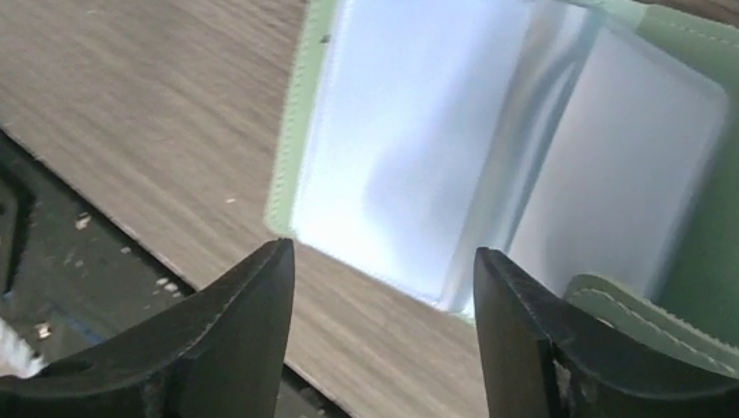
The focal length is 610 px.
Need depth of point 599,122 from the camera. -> 13.7cm
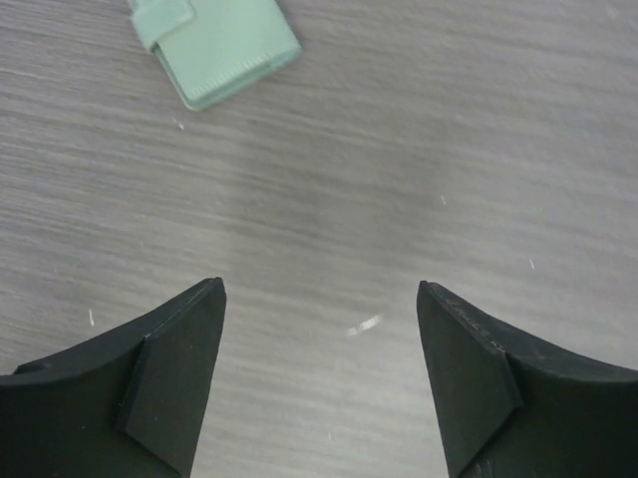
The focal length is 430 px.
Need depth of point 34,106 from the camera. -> 29.1cm
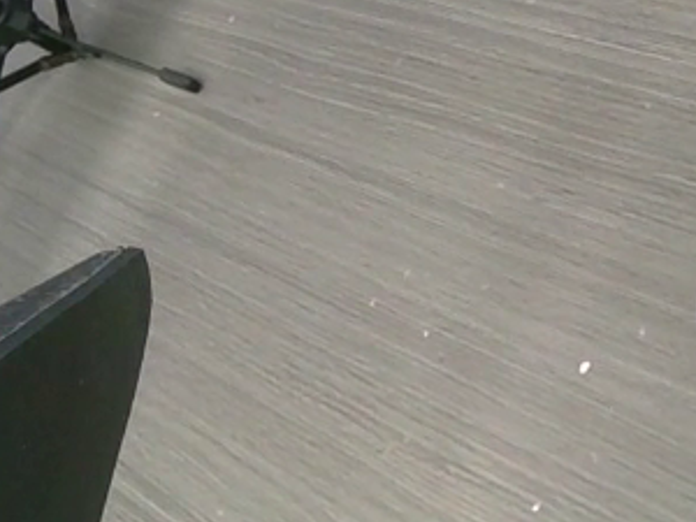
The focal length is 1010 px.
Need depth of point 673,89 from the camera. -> 43.5cm
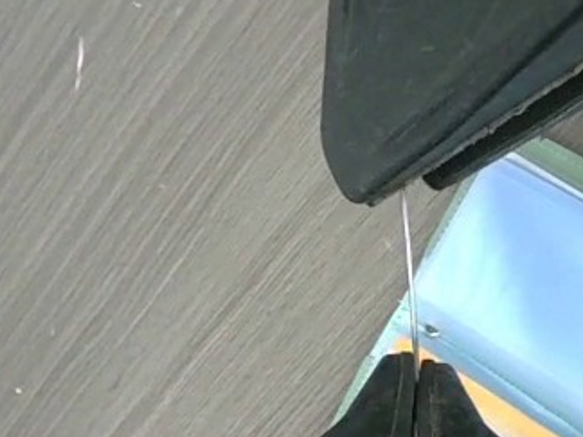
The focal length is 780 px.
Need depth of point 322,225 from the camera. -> 31.4cm
